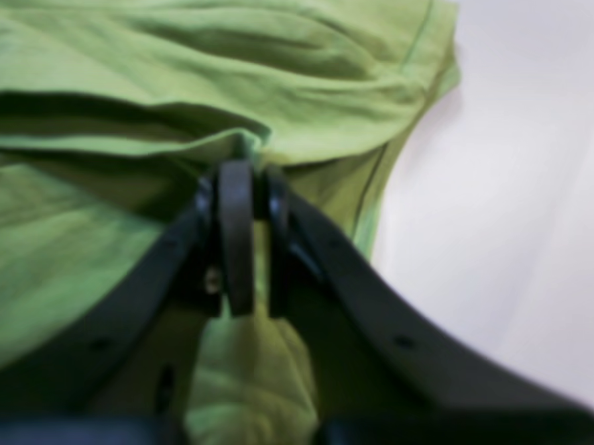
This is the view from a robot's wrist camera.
How far from the camera would you say the point at (148, 25) is?
a) 14 cm
b) 19 cm
a
How far into the scene is the point at (484, 226), counting from the camera?
a) 5 cm
b) 18 cm
c) 9 cm
d) 34 cm
b
From the camera, how far is the point at (548, 372)?
a) 18 cm
b) 56 cm
c) 31 cm
a
Work out how far the point at (314, 130) is from the camera's viewpoint.
a) 50 cm
b) 15 cm
c) 27 cm
b
